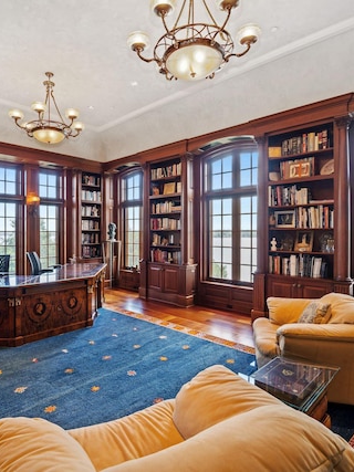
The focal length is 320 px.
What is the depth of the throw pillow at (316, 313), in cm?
297.3
